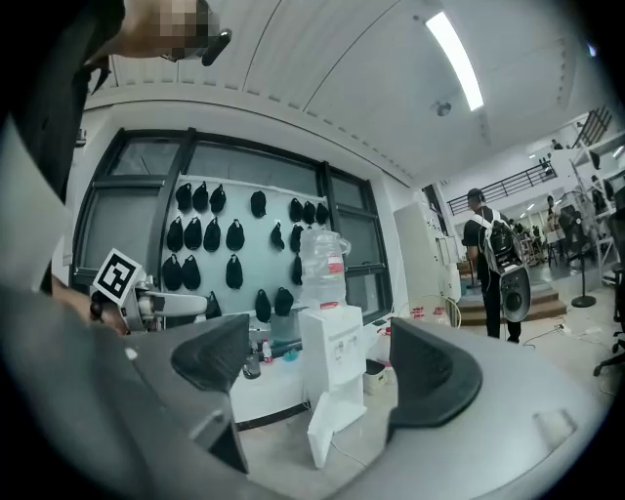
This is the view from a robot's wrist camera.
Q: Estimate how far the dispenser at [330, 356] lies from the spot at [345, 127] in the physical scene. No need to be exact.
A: about 2.4 m
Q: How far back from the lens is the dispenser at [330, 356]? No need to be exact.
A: about 0.7 m
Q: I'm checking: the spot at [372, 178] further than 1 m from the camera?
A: yes
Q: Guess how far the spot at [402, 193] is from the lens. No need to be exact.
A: about 2.5 m
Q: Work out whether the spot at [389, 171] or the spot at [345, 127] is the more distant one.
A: the spot at [389, 171]
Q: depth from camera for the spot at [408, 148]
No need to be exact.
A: about 2.0 m
